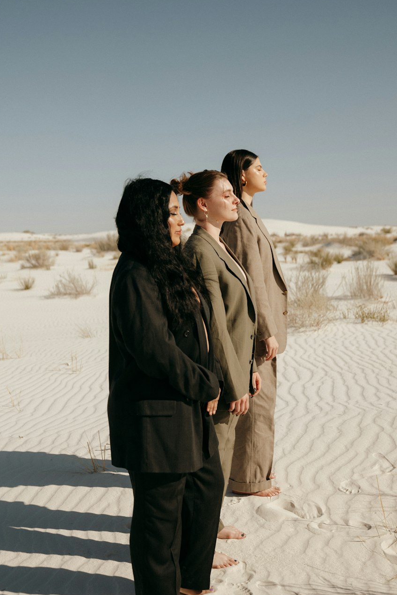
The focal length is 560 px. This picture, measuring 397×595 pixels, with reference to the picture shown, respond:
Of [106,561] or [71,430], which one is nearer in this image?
[106,561]

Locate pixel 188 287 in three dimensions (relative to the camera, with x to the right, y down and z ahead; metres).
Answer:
(-0.04, -0.04, 2.13)

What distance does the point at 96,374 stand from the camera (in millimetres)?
7738

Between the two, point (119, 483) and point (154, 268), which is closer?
point (154, 268)

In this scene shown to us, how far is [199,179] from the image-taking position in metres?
2.74

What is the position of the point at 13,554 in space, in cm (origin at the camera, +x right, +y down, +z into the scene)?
(-103, 144, 310)

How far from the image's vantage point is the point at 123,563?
291 cm

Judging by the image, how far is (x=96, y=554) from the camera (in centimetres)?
303

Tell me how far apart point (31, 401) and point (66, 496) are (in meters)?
2.95

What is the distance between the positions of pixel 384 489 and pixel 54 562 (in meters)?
2.11

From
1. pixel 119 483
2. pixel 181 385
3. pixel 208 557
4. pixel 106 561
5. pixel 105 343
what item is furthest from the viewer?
pixel 105 343

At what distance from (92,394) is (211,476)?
15.4 feet

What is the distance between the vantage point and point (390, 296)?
549 inches

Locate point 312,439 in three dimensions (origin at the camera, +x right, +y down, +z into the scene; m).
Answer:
(0.97, 1.21, 4.76)

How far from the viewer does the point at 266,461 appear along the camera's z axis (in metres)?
3.48

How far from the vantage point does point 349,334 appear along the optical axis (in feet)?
31.4

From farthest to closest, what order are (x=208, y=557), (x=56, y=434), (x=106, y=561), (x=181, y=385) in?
(x=56, y=434) → (x=106, y=561) → (x=208, y=557) → (x=181, y=385)

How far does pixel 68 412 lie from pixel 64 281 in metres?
13.4

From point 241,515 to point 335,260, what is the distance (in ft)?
68.3

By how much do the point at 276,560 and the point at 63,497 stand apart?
5.31 ft

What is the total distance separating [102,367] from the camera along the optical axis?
8.11 metres

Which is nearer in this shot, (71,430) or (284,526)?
(284,526)

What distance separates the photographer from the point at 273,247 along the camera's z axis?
343cm
